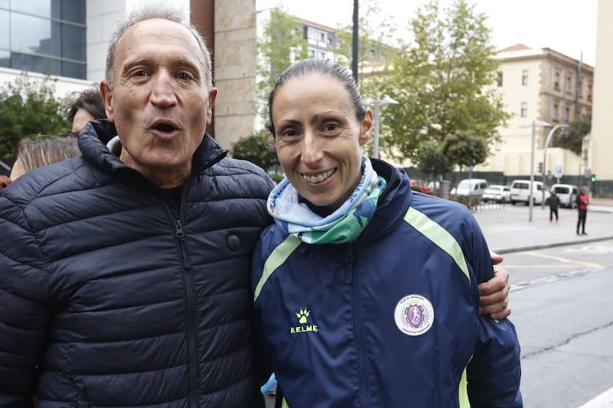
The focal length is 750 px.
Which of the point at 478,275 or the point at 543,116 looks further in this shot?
the point at 543,116

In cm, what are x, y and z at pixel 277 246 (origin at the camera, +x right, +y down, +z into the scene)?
(-7, 11, 188)

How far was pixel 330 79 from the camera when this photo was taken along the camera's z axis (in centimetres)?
188

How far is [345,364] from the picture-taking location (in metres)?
1.76

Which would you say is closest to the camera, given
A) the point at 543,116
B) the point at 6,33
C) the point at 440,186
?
the point at 6,33

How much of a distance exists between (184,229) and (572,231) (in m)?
29.2

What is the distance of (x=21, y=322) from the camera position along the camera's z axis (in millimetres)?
1712

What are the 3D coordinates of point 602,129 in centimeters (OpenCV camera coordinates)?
(2350, -593, 5908)

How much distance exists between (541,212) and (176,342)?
45.2 metres

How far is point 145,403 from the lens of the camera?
1.73 metres

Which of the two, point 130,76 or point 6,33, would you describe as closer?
point 130,76

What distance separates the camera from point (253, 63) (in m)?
29.2

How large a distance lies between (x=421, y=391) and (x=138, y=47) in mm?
1070

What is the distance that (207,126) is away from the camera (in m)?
1.97

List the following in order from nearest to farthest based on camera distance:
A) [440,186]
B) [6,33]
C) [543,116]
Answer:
[6,33] → [440,186] → [543,116]

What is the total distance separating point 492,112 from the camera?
133 ft

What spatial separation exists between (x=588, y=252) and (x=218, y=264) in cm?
2107

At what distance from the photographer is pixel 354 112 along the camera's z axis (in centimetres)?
192

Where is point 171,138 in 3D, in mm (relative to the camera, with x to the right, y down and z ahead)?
(-324, -157, 1839)

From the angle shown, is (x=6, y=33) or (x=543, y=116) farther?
(x=543, y=116)

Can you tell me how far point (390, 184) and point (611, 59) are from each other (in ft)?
207

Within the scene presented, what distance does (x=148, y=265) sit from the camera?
70.2 inches

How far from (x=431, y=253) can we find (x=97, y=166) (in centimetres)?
84
